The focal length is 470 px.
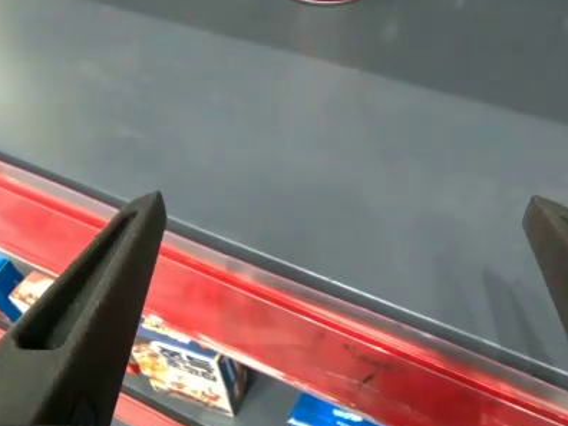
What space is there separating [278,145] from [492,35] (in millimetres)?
153

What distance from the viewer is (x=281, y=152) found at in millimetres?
208

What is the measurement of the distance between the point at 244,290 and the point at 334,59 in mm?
144

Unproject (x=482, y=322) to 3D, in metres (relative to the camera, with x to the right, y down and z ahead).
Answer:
(0.065, 0.036, 0.152)

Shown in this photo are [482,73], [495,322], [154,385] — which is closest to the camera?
[495,322]

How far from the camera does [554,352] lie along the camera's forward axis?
145 mm

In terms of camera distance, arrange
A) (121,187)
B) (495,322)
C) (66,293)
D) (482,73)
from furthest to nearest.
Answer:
(482,73), (121,187), (495,322), (66,293)

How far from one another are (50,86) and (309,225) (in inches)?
6.01

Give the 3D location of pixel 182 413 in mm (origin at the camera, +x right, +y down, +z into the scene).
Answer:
(-109, 218, 517)

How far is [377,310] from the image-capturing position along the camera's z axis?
157 mm

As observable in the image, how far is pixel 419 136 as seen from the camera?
213 mm

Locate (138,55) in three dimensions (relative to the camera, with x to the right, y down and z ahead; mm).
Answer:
(-77, -84, 259)

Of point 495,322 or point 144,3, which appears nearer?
point 495,322

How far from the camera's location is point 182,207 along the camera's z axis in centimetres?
18.7

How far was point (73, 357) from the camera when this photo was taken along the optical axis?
0.076 meters

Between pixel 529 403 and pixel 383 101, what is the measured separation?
0.484 feet

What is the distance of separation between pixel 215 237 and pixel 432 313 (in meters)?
0.082

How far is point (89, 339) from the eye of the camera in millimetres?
82

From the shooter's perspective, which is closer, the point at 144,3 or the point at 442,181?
the point at 442,181

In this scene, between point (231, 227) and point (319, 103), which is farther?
point (319, 103)

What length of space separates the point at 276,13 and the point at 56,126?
0.141 metres

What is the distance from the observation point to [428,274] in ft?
0.540

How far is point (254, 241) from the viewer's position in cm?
17.5
